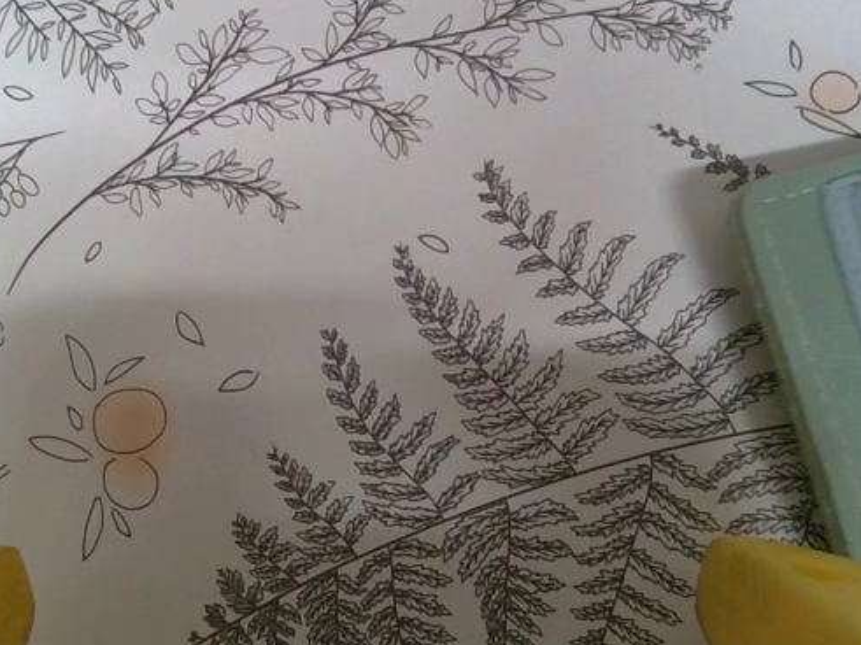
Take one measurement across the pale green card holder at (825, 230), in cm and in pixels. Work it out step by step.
True size ~ 5.1 cm
Edge pixels: (824, 165), (824, 516)
Size in pixels = 516 - 165 = 351 px
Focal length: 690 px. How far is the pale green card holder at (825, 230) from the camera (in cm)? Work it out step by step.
Depth = focal length * true size / size in pixels = 690 * 5.1 / 351 = 10.0 cm
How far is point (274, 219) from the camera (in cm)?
11.5
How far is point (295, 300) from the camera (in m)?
0.113
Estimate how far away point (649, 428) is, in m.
0.105
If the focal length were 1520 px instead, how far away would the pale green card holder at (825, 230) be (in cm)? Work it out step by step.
Depth = focal length * true size / size in pixels = 1520 * 5.1 / 351 = 22.1 cm
